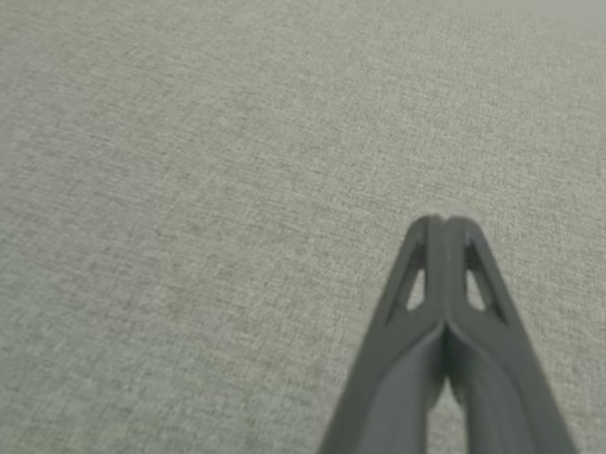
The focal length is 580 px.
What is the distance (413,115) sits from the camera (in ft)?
0.82

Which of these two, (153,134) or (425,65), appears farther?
(425,65)

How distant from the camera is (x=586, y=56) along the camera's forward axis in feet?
1.06

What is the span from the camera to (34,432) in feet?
0.51

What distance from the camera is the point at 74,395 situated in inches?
6.33

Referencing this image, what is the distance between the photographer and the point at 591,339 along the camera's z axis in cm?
17.4

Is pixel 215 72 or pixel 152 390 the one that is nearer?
pixel 152 390

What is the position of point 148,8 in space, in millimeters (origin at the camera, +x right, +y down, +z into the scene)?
(-71, -104, 295)

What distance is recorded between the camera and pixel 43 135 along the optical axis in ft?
0.73

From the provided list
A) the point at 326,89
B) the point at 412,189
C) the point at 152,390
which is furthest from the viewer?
the point at 326,89

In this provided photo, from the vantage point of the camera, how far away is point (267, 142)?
228 millimetres

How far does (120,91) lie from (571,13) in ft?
1.96

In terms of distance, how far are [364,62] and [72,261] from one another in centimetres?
15.7

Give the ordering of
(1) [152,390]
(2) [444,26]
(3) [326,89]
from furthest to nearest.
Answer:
(2) [444,26] > (3) [326,89] > (1) [152,390]

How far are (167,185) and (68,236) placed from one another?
0.03 meters

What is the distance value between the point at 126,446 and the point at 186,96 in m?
0.14

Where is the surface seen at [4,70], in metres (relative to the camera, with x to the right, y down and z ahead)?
(-0.110, -0.060, 0.248)

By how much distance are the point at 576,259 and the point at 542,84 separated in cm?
12.6

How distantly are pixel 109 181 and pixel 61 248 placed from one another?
0.03 meters

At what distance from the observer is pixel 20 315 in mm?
174

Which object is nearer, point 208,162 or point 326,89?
point 208,162

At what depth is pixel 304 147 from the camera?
0.23 m

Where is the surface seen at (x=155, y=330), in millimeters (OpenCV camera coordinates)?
(-38, 27, 172)
